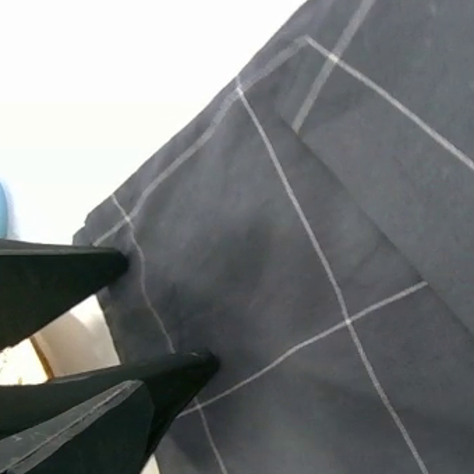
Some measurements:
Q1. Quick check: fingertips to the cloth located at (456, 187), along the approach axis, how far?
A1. Roughly 0.053 meters.

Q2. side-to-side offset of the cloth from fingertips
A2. Should be 0.043 meters to the right.

